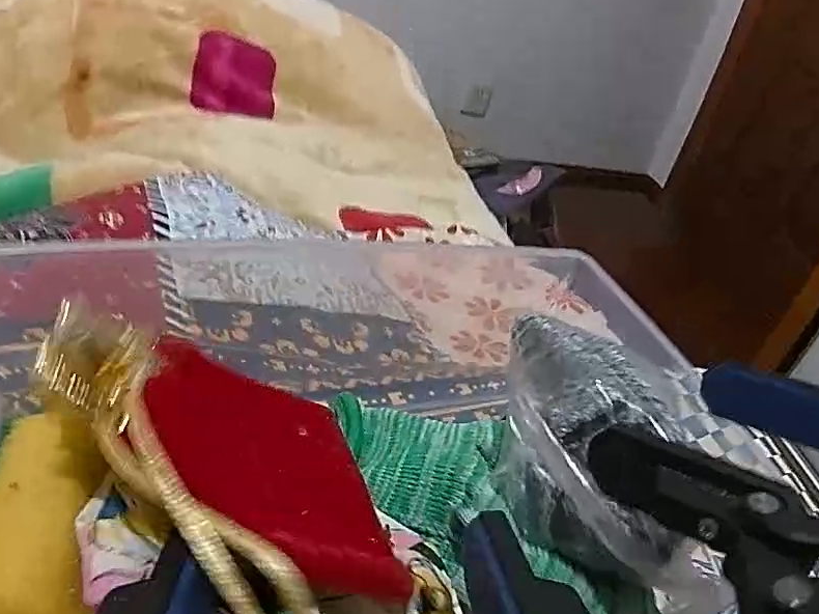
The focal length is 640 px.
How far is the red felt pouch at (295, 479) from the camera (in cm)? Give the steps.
Actual size ≈ 6.3 cm
Endpoints: (158, 371), (402, 563)
Size in pixels = √((402 − 158)² + (563 − 371)²) = 310 px
Distance = focal length × actual size ÷ size in pixels = 640 × 6.3 ÷ 310 = 13.0 cm
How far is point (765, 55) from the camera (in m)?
1.519
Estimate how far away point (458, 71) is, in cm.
156.8
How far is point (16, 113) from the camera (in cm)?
47.1
